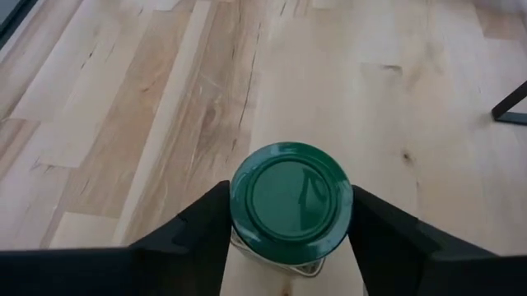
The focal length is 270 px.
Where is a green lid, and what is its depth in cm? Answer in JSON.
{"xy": [291, 192], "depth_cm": 9.4}
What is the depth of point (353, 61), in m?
0.261
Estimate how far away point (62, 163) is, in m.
0.219
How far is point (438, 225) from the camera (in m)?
0.193
